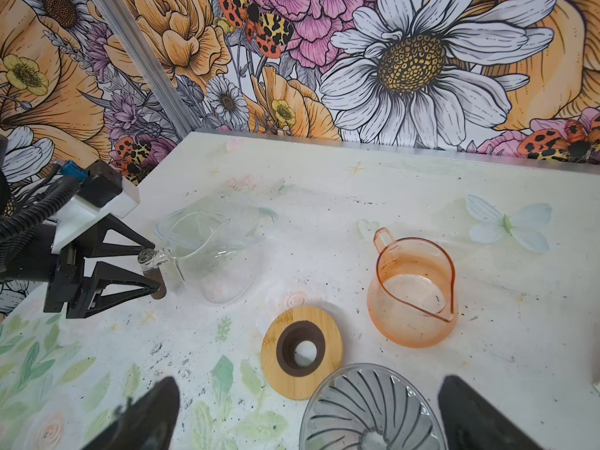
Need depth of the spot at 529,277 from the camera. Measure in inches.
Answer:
12.1 inches.
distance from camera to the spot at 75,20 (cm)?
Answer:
59.0 centimetres.
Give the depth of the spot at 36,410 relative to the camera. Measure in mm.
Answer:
386 millimetres.
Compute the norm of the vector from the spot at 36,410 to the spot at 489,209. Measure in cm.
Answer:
71.3 centimetres.
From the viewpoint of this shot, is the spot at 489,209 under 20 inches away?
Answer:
Yes.
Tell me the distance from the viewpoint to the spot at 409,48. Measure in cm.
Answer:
41.1 centimetres.
